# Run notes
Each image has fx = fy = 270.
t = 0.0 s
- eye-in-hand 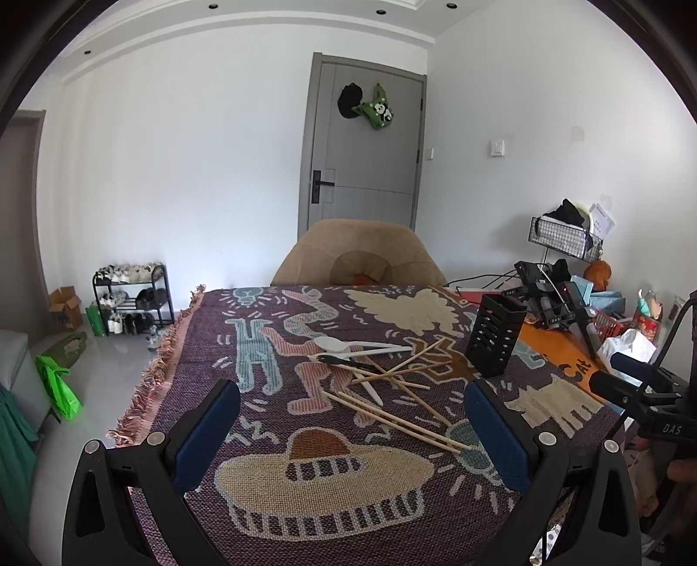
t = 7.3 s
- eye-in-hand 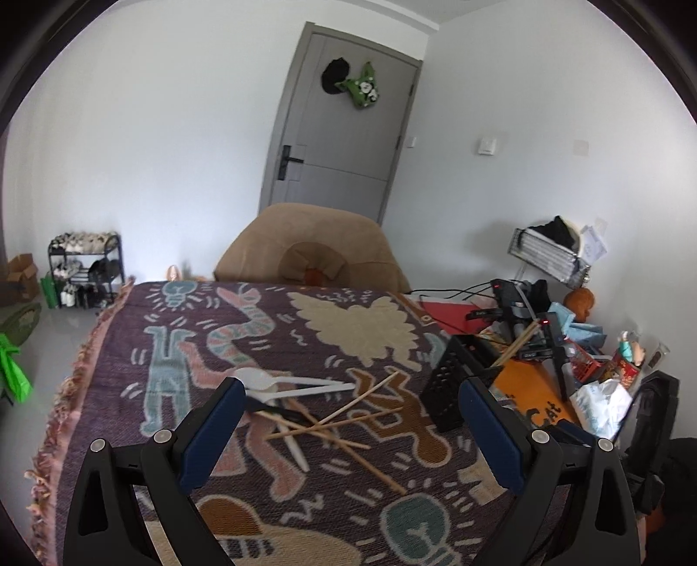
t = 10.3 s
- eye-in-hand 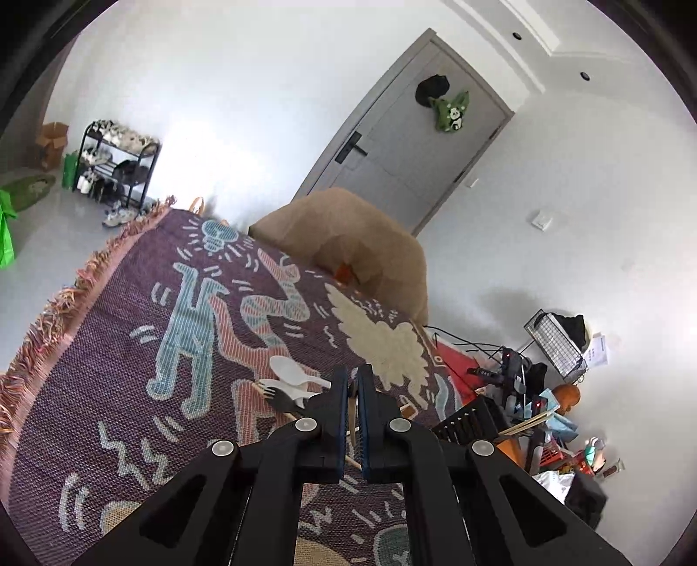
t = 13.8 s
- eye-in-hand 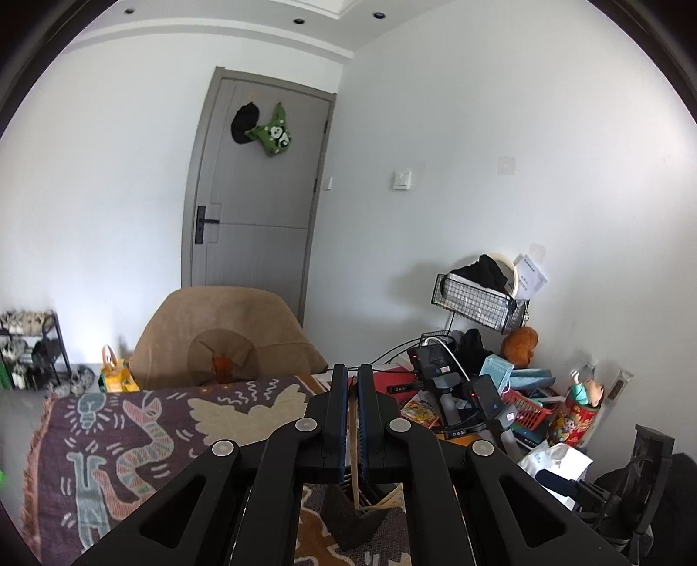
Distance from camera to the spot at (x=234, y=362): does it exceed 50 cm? yes
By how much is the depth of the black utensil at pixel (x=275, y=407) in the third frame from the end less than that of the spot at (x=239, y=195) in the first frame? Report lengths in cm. 129.3 cm
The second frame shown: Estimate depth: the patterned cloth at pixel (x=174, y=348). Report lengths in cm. approx. 34.6 cm
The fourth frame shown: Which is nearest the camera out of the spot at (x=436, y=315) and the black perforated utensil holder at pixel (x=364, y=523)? the black perforated utensil holder at pixel (x=364, y=523)
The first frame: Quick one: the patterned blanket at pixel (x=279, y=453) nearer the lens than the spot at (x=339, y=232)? yes
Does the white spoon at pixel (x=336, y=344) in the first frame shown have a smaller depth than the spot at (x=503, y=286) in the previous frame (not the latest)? yes
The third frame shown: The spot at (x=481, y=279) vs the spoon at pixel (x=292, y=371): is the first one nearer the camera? no
